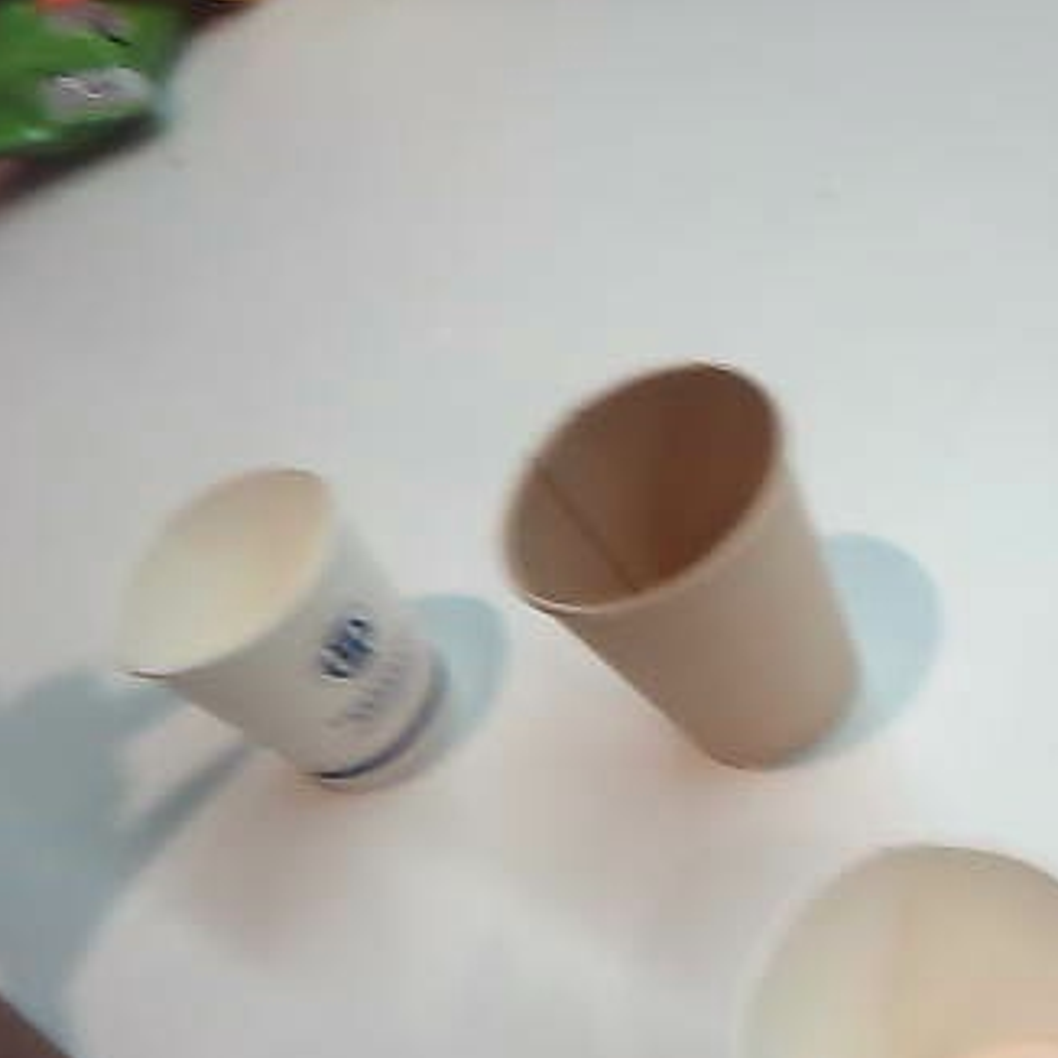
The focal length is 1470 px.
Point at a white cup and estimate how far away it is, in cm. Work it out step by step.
Location: (293, 673)
Edge pixels: (157, 536), (441, 699)
Size in the image = √((441 − 157)² + (699 − 536)²) = 327 px
Real size ≈ 9.5 cm
Depth = focal length × real size ÷ size in the image = 1470 × 9.5 ÷ 327 = 42.7 cm
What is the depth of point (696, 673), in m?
0.351
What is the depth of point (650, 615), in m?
0.326
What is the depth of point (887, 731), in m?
0.395
